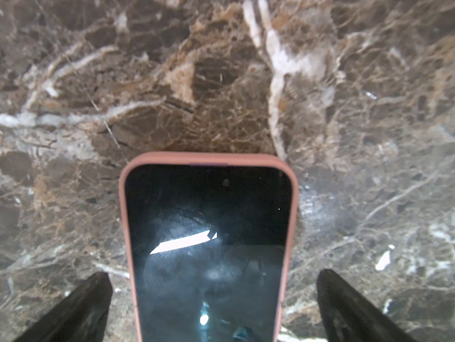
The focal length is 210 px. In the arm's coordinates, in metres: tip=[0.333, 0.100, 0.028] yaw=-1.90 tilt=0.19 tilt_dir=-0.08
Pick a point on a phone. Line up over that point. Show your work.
Phone: at (208, 252)
Spot straight below the gripper: (212, 269)
Gap right in the picture: about -0.002 m
Gap up in the picture: about 0.009 m
Picture right, in the arm's axes = (cos(yaw), sin(yaw)) = (cos(-1.90), sin(-1.90)) = (-0.323, -0.946)
Picture up, in the arm's axes = (-sin(yaw), cos(yaw)) = (0.946, -0.323)
Move = gap right * picture right + gap up * picture up = -0.002 * (-0.323, -0.946) + 0.009 * (0.946, -0.323) = (0.009, -0.001) m
New position = tip + move = (0.333, 0.100) + (0.009, -0.001) = (0.342, 0.099) m
Length of the move = sqrt(0.009^2 + (-0.001)^2) = 0.009 m
Already lined up (within 0.02 m)? 0.009 < 0.02, so yes
